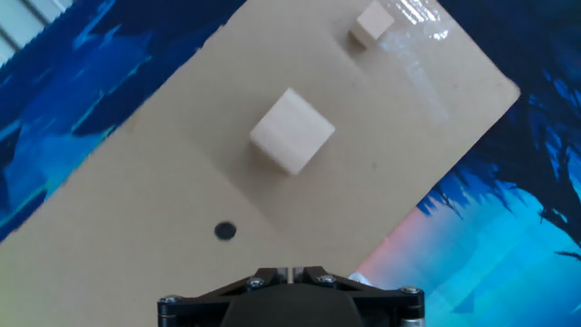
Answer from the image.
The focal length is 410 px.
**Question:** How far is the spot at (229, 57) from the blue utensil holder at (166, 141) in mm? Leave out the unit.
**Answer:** no blue utensil holder visible

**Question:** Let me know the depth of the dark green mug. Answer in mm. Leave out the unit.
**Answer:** not in frame

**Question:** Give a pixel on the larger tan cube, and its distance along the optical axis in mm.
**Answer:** (290, 130), 393 mm

